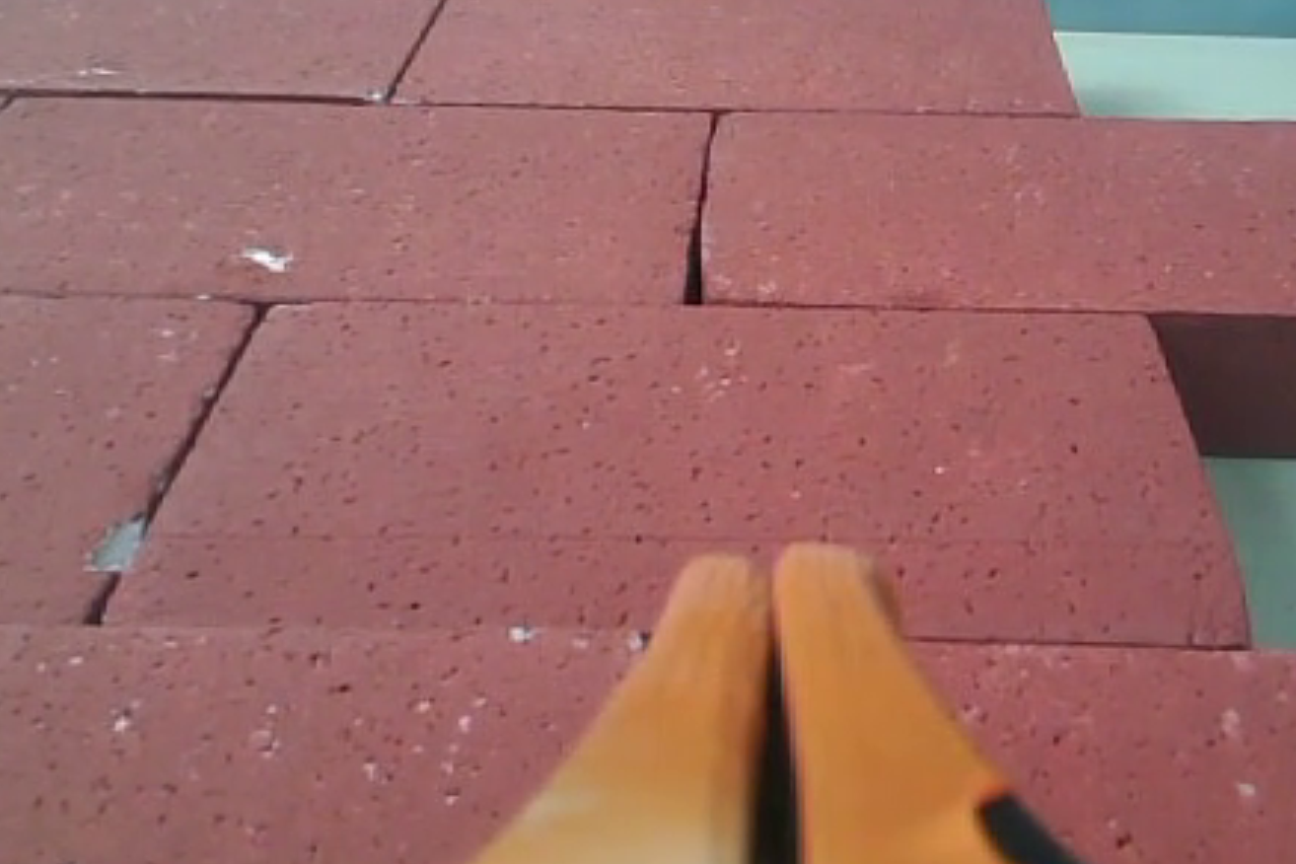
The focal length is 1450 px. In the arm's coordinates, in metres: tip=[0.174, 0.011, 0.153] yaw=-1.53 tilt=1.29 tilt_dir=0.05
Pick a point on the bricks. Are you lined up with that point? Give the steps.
Bricks: pixel (699, 439)
Where the gripper would land if it went straight down: below the image
Gap right in the image ≈ -0.019 m
Gap up in the image ≈ 0.180 m
Image right, in the arm's axes = (cos(yaw), sin(yaw)) = (cos(-1.53), sin(-1.53)) = (0.041, -0.999)
Image up, in the arm's axes = (-sin(yaw), cos(yaw)) = (0.999, 0.041)
Move = gap right · image right + gap up · image up = -0.019 · (0.041, -0.999) + 0.180 · (0.999, 0.041) = (0.179, 0.026) m
New position = tip + move = (0.174, 0.011) + (0.179, 0.026) = (0.353, 0.037) m
Length of the move = √(0.179² + 0.026²) = 0.181 m
Lined up (within 0.02 m)? 0.181 ≥ 0.02, so no
